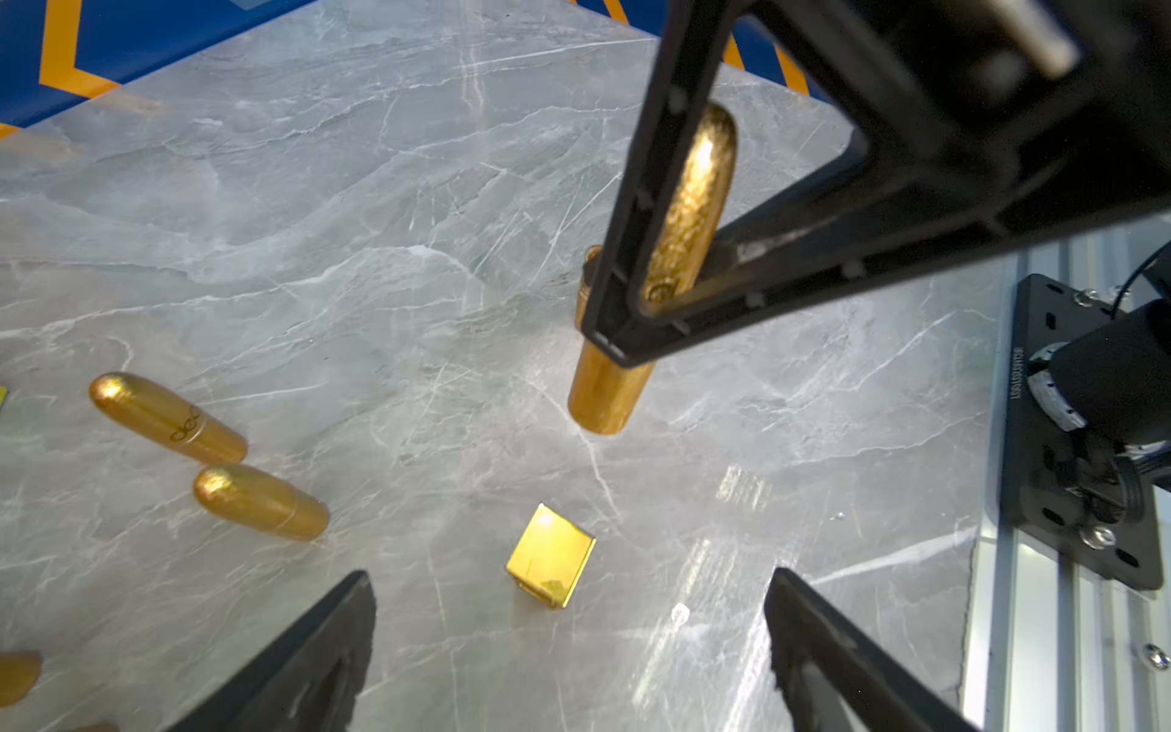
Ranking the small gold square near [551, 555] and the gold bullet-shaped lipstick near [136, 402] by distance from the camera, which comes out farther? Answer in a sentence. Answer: Of the small gold square near [551, 555] and the gold bullet-shaped lipstick near [136, 402], the camera is farther from the gold bullet-shaped lipstick.
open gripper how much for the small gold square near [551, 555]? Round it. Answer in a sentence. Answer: The small gold square near [551, 555] measures 0.02 metres across.
